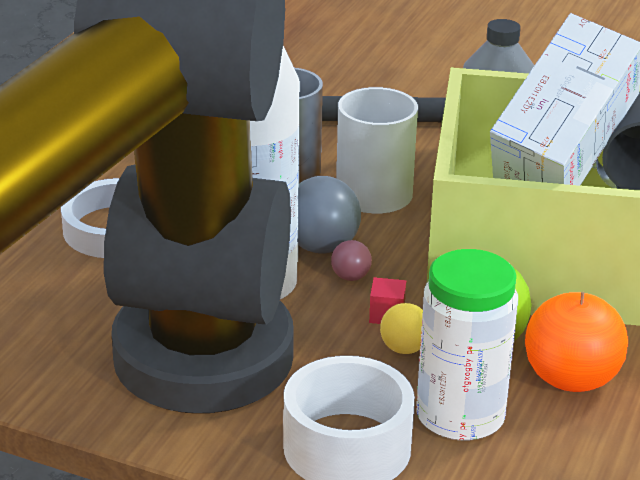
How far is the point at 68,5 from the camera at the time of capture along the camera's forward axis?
3.45 meters

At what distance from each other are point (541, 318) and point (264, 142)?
0.25m

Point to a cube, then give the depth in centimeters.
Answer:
(385, 297), 121.1 centimeters

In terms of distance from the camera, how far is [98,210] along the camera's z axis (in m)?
1.36

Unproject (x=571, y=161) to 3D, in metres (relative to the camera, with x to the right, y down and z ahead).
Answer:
(0.195, -0.061, 1.174)

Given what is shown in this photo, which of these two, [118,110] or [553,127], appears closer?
[118,110]

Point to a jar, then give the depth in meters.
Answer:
(466,344), 1.051 meters

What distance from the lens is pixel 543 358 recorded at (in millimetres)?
1127

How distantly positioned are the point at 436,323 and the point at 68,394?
11.45 inches

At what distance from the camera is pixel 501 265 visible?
3.490 ft

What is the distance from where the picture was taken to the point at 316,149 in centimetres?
139.5

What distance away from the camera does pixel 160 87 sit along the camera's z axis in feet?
3.11

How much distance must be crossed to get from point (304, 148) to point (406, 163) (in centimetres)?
9.7

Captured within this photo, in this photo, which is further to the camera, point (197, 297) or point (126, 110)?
point (197, 297)

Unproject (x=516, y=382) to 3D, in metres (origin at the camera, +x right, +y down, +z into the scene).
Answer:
(0.151, 0.110, 1.165)

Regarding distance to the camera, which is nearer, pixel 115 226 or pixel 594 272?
pixel 115 226

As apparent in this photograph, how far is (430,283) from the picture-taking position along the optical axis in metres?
1.06

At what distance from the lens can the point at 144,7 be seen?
0.95m

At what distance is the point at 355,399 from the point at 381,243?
0.24 m
